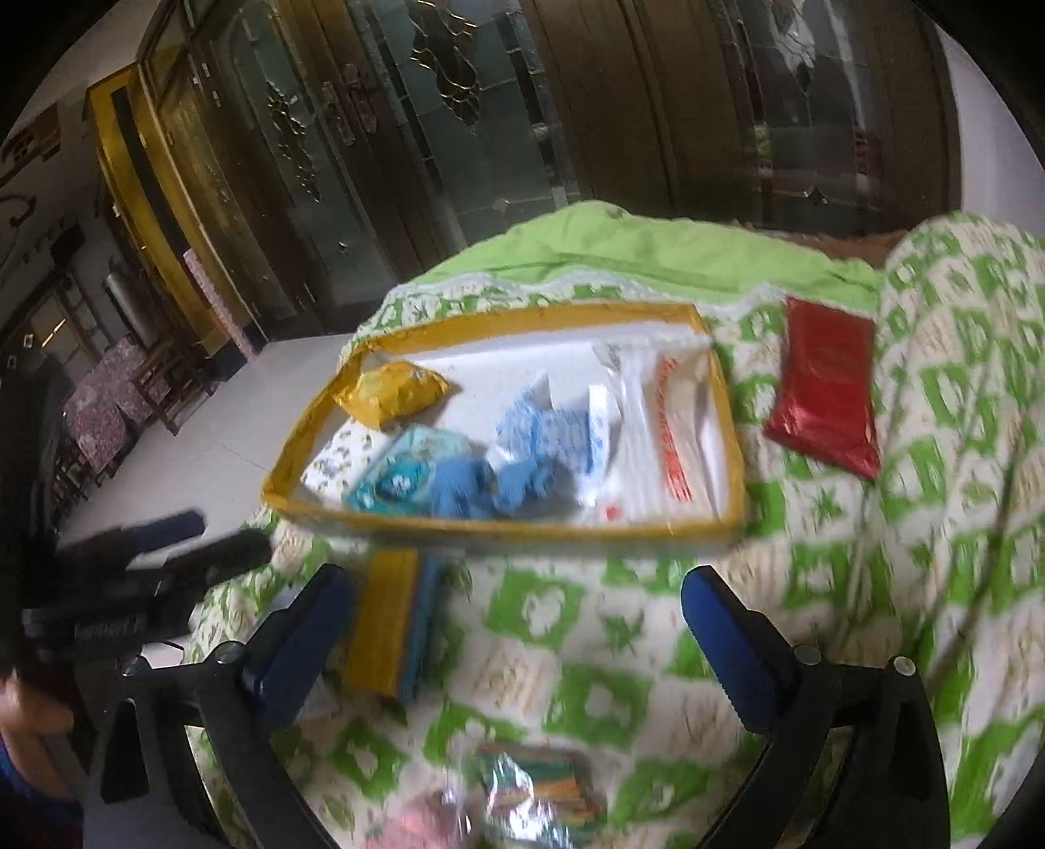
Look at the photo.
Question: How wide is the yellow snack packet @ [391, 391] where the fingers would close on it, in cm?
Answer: about 7.5 centimetres

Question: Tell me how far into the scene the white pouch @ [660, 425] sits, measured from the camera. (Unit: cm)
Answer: about 19.9 centimetres

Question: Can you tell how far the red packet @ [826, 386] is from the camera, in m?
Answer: about 0.194 metres

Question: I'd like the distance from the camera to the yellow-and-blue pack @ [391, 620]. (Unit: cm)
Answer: about 18.2 centimetres

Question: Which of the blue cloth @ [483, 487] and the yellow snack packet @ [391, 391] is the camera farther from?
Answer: the yellow snack packet

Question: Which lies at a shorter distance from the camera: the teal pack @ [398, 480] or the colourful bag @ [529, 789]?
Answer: the colourful bag

